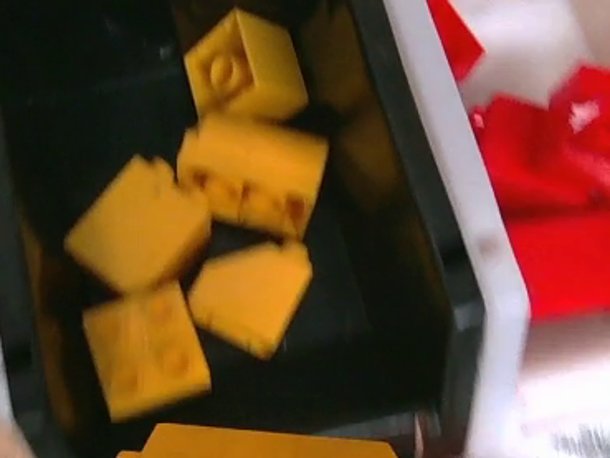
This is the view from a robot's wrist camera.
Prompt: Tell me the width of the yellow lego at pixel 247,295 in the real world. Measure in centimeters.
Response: 3.2 cm

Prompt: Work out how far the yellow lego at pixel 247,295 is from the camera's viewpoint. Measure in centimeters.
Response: 20.6 cm

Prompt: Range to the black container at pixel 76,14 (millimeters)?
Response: 220 mm

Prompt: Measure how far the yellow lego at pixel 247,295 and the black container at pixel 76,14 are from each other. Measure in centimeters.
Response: 11.4 cm

